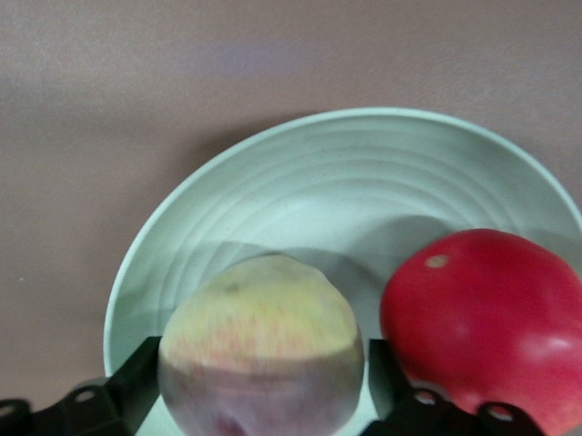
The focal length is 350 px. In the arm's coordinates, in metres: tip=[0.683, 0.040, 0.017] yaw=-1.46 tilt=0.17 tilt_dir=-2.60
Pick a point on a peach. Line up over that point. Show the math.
Peach: at (262, 350)
Going straight down, the gripper lands at: (269, 323)
Gap right in the image ≈ -0.003 m
Gap up in the image ≈ 0.029 m (as if seen from straight overhead; perspective puts the point's pixel below the landing spot)
Image right, in the arm's axes = (cos(yaw), sin(yaw)) = (cos(-1.46), sin(-1.46)) = (0.111, -0.994)
Image up, in the arm's axes = (-sin(yaw), cos(yaw)) = (0.994, 0.111)
Move = gap right × image right + gap up × image up = -0.003 × (0.111, -0.994) + 0.029 × (0.994, 0.111) = (0.028, 0.006) m
New position = tip + move = (0.683, 0.040) + (0.028, 0.006) = (0.711, 0.046) m
Length of the move = √(0.028² + 0.006²) = 0.029 m
Already lined up (within 0.02 m)? 0.029 ≥ 0.02, so no
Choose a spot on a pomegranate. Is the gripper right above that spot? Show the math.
Pomegranate: at (486, 313)
Going straight down, the gripper lands at: (269, 323)
Gap right in the image ≈ 0.068 m
Gap up in the image ≈ 0.043 m
Image right, in the arm's axes = (cos(yaw), sin(yaw)) = (cos(-1.46), sin(-1.46)) = (0.111, -0.994)
Image up, in the arm's axes = (-sin(yaw), cos(yaw)) = (0.994, 0.111)
Move = gap right × image right + gap up × image up = 0.068 × (0.111, -0.994) + 0.043 × (0.994, 0.111) = (0.050, -0.063) m
New position = tip + move = (0.683, 0.040) + (0.050, -0.063) = (0.733, -0.023) m
Length of the move = √(0.050² + (-0.063)²) = 0.080 m
Lined up (within 0.02 m)? 0.080 ≥ 0.02, so no
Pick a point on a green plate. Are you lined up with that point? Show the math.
Green plate: at (300, 182)
Going straight down, the gripper lands at: (269, 323)
Gap right in the image ≈ 0.015 m
Gap up in the image ≈ 0.075 m
Image right, in the arm's axes = (cos(yaw), sin(yaw)) = (cos(-1.46), sin(-1.46)) = (0.111, -0.994)
Image up, in the arm's axes = (-sin(yaw), cos(yaw)) = (0.994, 0.111)
Move = gap right × image right + gap up × image up = 0.015 × (0.111, -0.994) + 0.075 × (0.994, 0.111) = (0.076, -0.007) m
New position = tip + move = (0.683, 0.040) + (0.076, -0.007) = (0.759, 0.033) m
Length of the move = √(0.076² + (-0.007)²) = 0.076 m
Lined up (within 0.02 m)? 0.076 ≥ 0.02, so no
